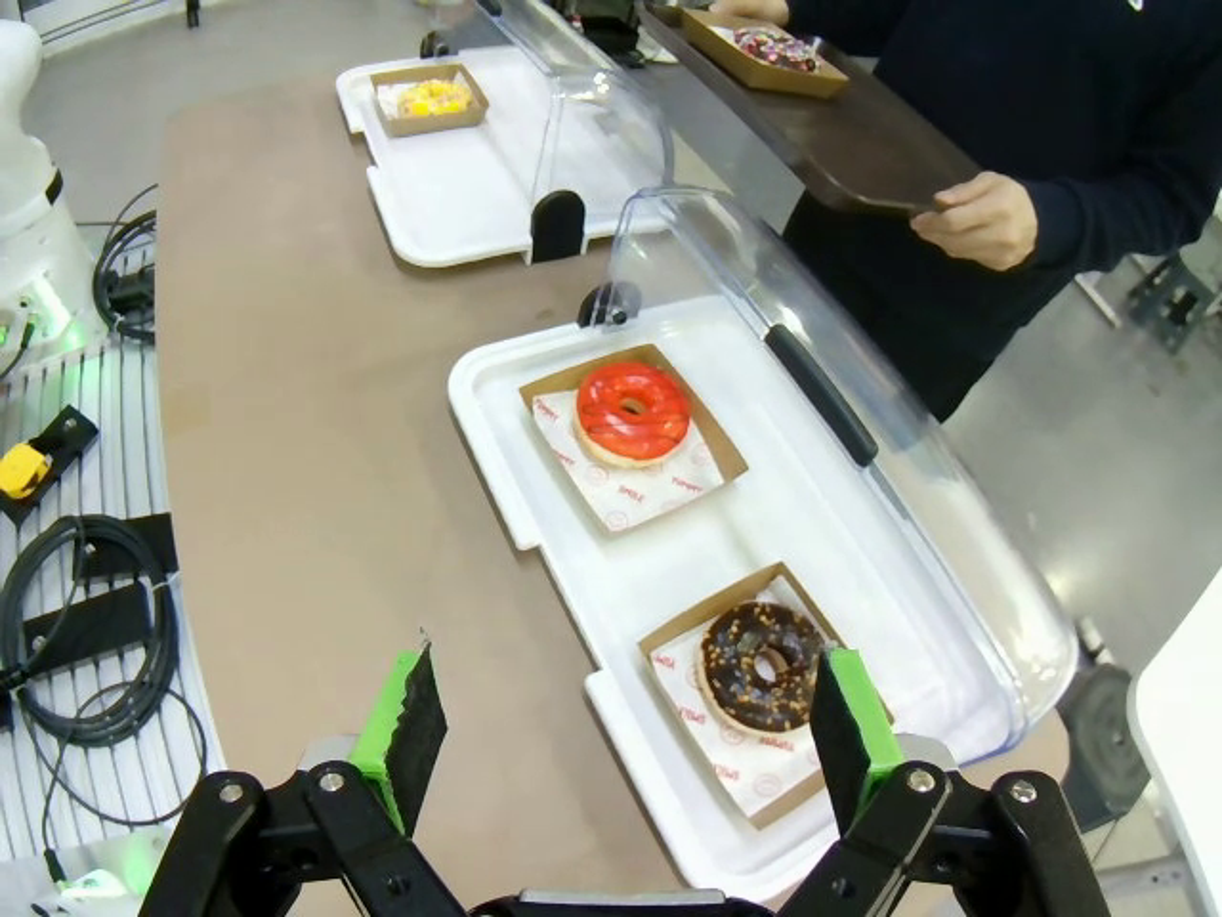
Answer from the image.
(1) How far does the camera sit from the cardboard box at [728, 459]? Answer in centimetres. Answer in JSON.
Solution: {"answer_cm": 53.4}
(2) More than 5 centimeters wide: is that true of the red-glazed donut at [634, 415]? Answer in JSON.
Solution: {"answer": true}
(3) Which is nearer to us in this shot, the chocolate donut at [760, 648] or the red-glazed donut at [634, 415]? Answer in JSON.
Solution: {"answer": "chocolate donut"}
